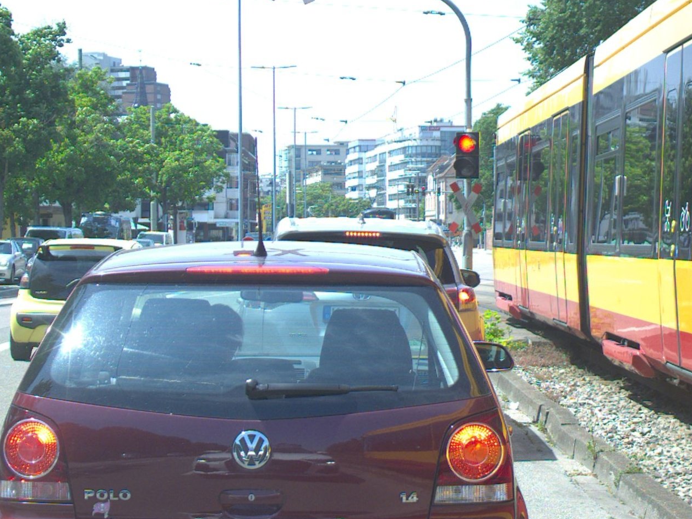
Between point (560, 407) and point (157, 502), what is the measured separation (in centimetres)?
1067

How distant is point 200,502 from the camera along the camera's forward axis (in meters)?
5.19

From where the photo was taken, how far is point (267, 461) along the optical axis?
518 centimetres

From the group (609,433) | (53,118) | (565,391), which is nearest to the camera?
(609,433)

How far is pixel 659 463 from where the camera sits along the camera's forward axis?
1220cm

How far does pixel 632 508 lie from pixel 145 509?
615cm

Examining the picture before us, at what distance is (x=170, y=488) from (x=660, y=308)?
10626 millimetres

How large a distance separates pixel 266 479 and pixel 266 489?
3 cm

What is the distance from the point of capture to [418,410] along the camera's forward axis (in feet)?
17.3

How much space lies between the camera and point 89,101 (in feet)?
246

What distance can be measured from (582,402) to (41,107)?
188ft

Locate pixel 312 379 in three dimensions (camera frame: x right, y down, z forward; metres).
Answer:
(-0.09, 0.33, 5.26)

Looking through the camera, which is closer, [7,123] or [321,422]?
[321,422]

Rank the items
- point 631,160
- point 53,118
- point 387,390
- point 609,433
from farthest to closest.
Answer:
point 53,118
point 631,160
point 609,433
point 387,390

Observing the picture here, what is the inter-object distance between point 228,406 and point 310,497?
0.34 metres

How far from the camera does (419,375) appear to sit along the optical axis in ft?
17.9

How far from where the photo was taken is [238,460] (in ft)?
16.8

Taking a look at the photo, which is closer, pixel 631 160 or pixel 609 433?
pixel 609 433

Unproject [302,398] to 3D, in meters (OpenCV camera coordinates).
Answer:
(-0.13, 0.41, 5.59)

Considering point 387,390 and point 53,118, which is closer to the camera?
point 387,390

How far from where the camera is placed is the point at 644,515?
10.6 m

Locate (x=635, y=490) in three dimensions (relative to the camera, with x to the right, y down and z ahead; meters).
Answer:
(1.71, 1.36, 11.17)

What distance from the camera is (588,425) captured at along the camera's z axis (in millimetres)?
14283
